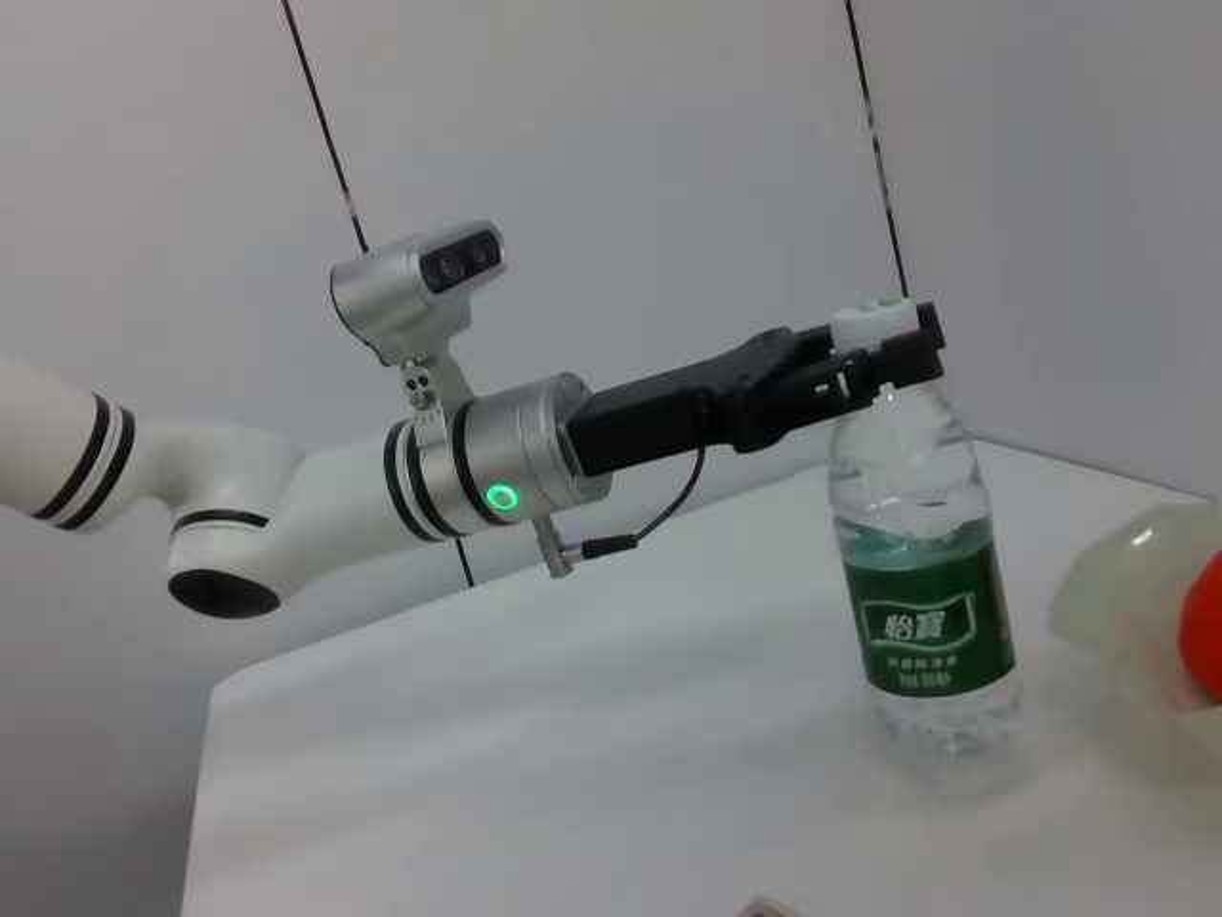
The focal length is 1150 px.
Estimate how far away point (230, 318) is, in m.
0.81
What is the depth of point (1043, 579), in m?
0.61
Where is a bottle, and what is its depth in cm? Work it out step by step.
Position in the image: (905, 488)
Opposite edges: (889, 387), (956, 757)
Span in the image = √((956 - 889)² + (757 - 387)²) = 376 px
Physical span ≈ 15.2 cm
Distance = focal length · physical span / span in the image = 1150 · 15.2 / 376 = 46.5 cm
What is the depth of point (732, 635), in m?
0.64
